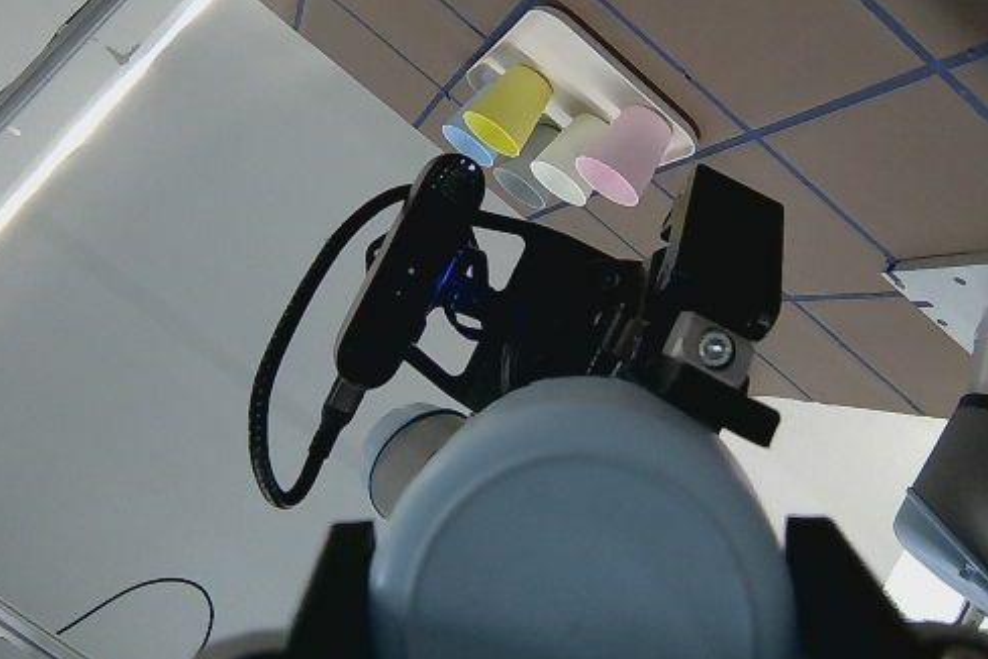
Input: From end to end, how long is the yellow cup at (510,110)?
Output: 10.0 centimetres.
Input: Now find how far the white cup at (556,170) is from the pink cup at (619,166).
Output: 11.5 centimetres.
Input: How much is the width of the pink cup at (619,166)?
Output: 6.3 centimetres.
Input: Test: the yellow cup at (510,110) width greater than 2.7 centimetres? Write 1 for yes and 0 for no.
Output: 1
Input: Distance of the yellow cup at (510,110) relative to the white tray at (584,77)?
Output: 10.2 centimetres.
